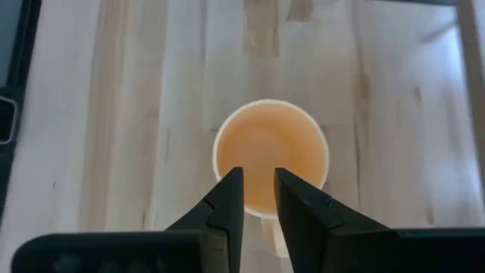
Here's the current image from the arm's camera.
<question>Robot, how far forward along the gripper's axis is the cup at pixel column 270, row 137 from your fingertips (m)?</question>
<answer>Looks like 0.152 metres.</answer>
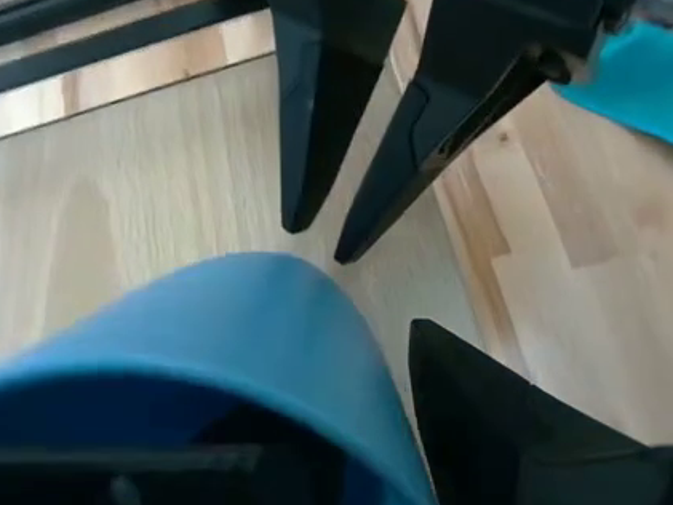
<question>Robot, how far forward along the gripper's axis is the teal cloth at pixel column 653, row 91 from your fingertips (m)?</question>
<answer>Looks like 0.235 metres.</answer>
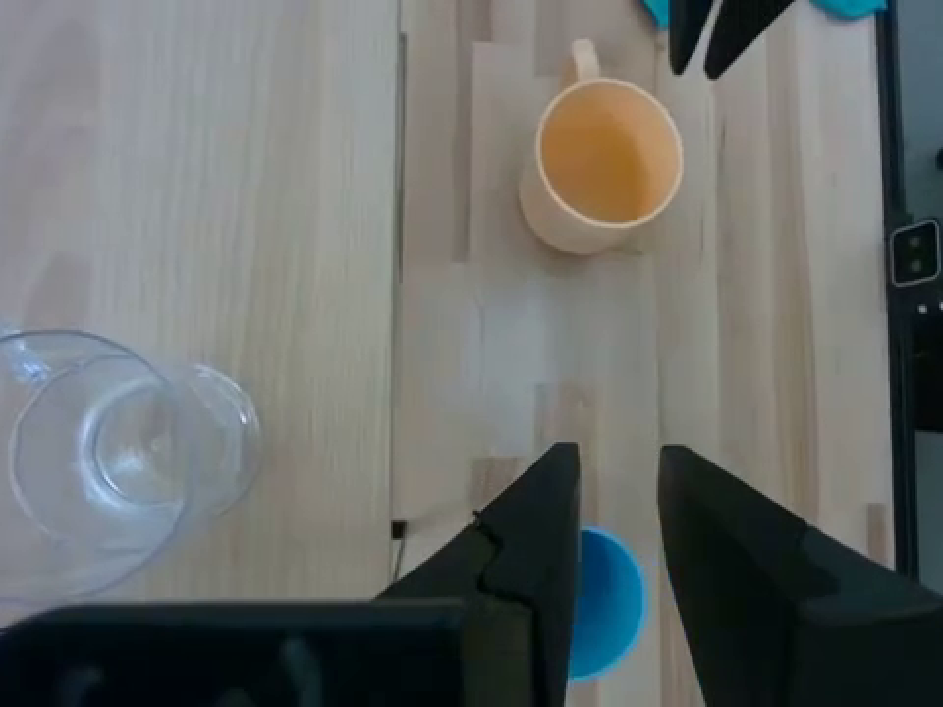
<question>Robot, how far forward along the gripper's axis is the orange mug at pixel column 600, row 183 from your fingertips (m)?</question>
<answer>Looks like 0.341 metres.</answer>
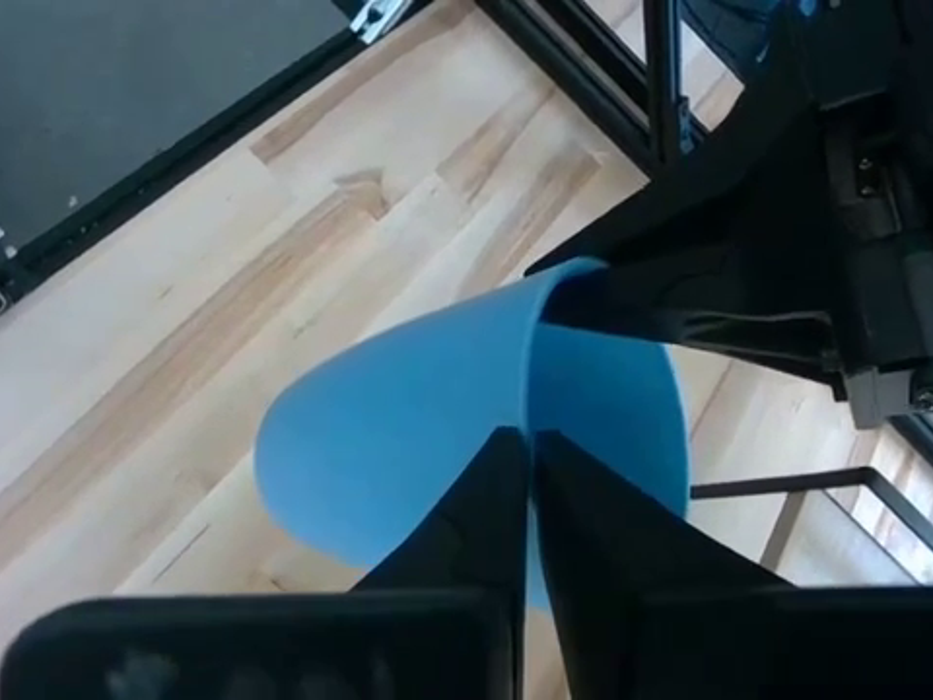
<question>Robot, how far forward along the gripper's axis is the blue cup at pixel column 376, row 428 from your fingertips (m)?</question>
<answer>Looks like 0.027 metres.</answer>
